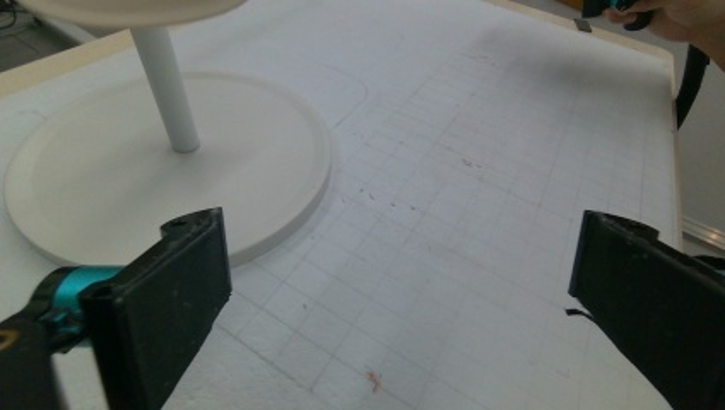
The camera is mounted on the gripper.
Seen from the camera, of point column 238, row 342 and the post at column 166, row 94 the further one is the post at column 166, row 94.
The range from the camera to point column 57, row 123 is 10.4 inches.
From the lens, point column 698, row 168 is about 46.4 inches away.
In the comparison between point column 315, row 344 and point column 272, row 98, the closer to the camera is point column 315, row 344.
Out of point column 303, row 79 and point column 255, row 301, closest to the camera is point column 255, row 301.
